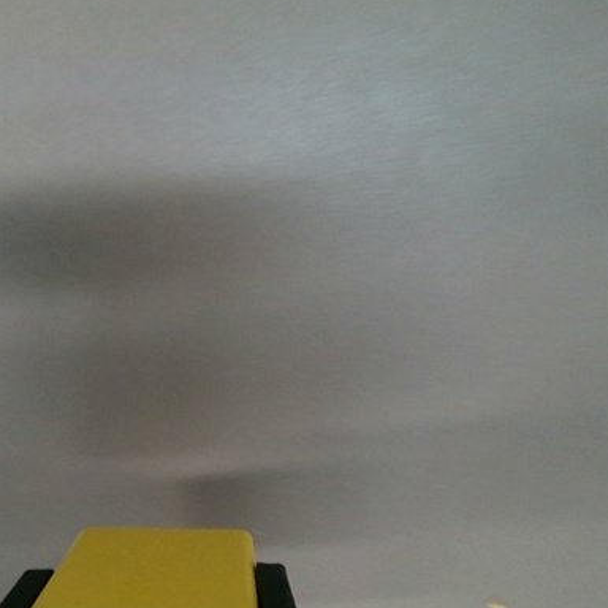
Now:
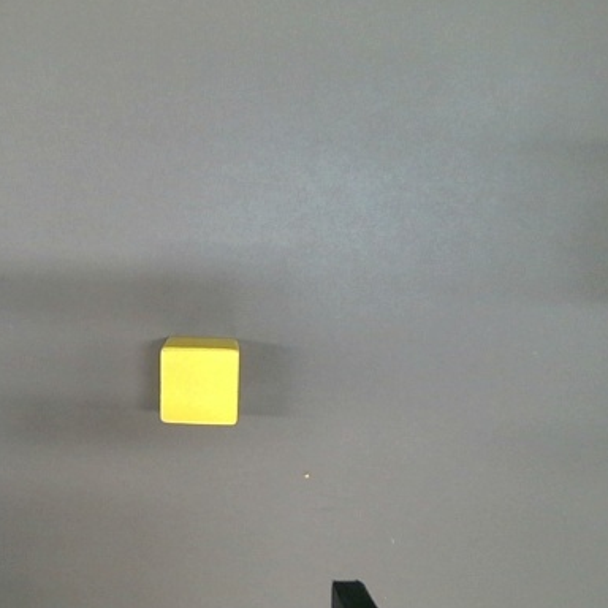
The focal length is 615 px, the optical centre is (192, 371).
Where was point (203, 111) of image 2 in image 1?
out of view
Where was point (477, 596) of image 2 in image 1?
out of view
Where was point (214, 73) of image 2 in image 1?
out of view
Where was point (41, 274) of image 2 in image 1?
out of view
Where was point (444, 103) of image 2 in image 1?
out of view
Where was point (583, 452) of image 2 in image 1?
out of view
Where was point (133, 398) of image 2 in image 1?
[115, 506]
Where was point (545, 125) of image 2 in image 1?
out of view
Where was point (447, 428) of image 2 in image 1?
out of view
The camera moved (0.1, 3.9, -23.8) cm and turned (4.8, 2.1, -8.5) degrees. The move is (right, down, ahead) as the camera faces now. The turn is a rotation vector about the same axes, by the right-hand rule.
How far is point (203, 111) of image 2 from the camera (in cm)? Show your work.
Same point in image 1: out of view, so can't triangulate
Depth: about 40.2 cm
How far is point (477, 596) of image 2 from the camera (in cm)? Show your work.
Same point in image 1: out of view, so can't triangulate
Depth: about 45.7 cm
